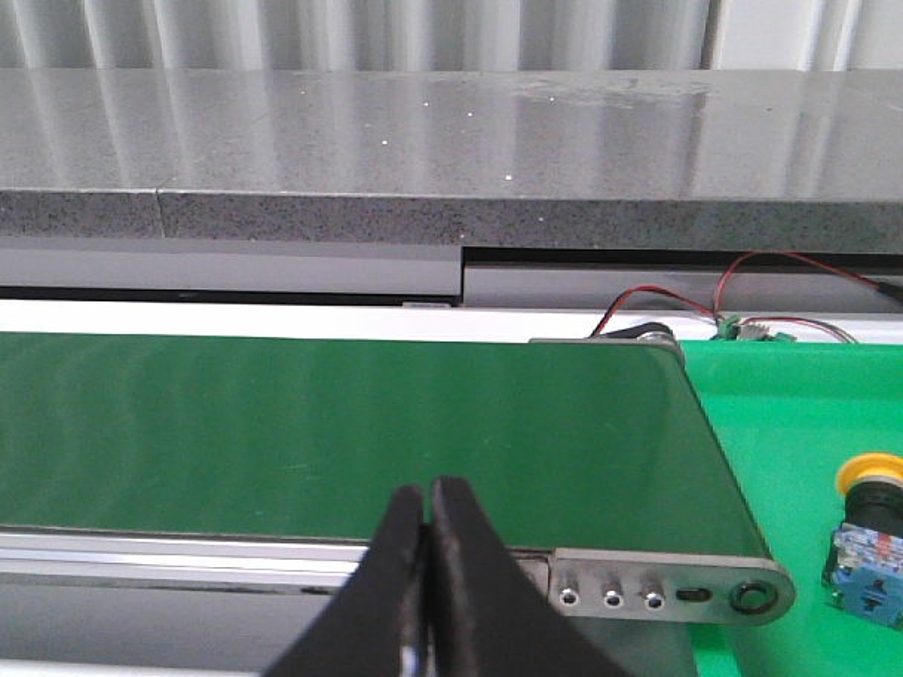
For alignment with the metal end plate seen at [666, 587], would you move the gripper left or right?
right
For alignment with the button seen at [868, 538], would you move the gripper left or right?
right
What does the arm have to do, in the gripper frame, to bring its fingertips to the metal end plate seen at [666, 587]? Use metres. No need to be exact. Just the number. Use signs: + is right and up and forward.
[0.08, -0.10, 0.11]
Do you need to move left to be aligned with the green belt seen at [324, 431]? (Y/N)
Y
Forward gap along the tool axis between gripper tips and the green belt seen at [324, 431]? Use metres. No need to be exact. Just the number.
0.19
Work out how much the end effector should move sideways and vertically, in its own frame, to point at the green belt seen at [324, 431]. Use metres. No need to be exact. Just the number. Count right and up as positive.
[-0.05, -0.08]
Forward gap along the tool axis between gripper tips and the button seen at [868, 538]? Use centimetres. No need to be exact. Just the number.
17
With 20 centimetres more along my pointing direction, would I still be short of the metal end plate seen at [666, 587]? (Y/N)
N
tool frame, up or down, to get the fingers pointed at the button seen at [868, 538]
down
